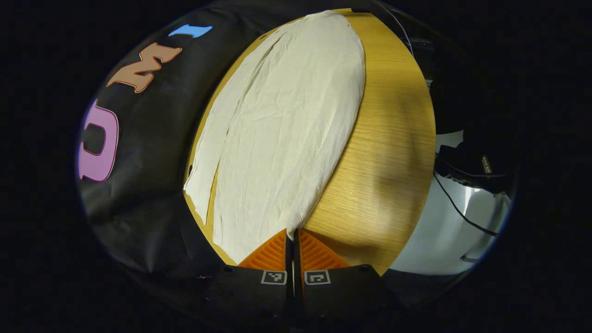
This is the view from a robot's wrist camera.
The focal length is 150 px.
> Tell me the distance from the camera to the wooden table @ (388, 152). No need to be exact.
Roughly 10cm
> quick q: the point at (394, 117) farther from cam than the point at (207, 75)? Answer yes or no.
No
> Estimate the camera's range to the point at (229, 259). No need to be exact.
Roughly 23cm
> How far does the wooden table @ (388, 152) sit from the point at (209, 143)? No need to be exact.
Roughly 41cm
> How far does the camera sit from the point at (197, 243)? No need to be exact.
Roughly 51cm
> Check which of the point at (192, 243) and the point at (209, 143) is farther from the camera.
The point at (192, 243)
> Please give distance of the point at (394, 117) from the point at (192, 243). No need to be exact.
Roughly 83cm
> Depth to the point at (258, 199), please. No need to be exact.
Roughly 19cm
